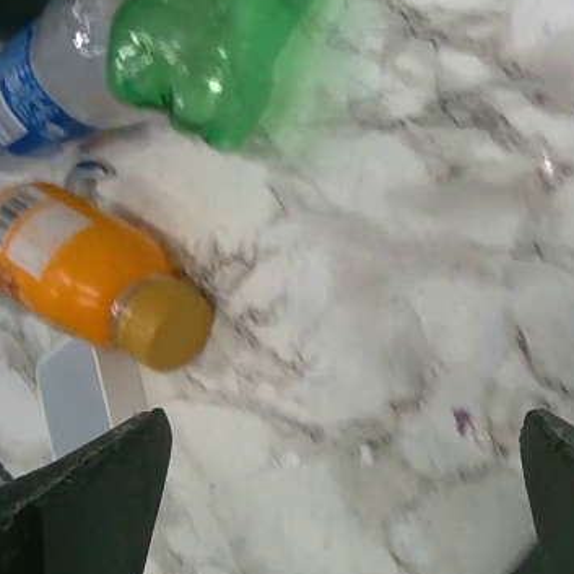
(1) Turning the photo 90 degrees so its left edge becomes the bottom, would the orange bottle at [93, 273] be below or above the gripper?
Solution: below
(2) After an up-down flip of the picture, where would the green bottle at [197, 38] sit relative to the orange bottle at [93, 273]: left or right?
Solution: right
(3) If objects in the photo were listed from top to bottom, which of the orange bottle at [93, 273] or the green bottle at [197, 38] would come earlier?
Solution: the green bottle
